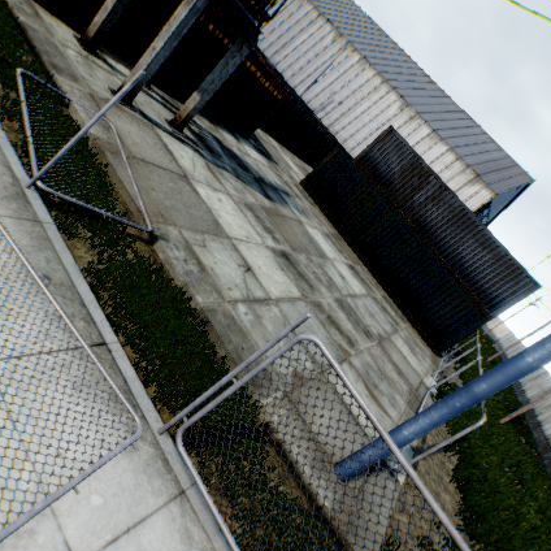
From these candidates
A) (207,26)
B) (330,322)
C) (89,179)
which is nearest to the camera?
(89,179)

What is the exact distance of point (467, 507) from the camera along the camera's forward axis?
1063 cm

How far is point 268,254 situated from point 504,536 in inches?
373

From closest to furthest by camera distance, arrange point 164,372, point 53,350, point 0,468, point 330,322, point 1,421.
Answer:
1. point 0,468
2. point 1,421
3. point 53,350
4. point 164,372
5. point 330,322

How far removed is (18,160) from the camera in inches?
231

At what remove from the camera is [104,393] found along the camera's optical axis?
4333 millimetres

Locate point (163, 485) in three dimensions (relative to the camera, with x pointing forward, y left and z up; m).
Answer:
(4.12, 1.14, -2.13)

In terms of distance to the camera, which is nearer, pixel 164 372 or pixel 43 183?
pixel 164 372

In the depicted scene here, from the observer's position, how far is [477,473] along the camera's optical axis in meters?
12.2

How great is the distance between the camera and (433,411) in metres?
6.16

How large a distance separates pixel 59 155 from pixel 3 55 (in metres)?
4.28

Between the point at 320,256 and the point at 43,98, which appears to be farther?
the point at 320,256

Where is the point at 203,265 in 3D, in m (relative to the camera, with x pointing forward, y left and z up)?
(8.09, 1.41, 0.18)

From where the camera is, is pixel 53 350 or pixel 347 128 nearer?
pixel 53 350

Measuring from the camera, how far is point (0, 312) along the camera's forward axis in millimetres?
4031

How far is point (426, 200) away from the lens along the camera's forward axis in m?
24.2

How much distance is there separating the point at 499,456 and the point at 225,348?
584 inches

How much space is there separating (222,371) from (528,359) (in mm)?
4247

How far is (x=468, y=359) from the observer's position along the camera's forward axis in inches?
1207

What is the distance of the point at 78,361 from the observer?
435 centimetres

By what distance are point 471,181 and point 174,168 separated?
43.5 metres

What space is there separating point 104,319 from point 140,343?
1.92ft

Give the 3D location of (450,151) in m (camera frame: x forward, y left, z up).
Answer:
(47.29, -19.43, 13.73)
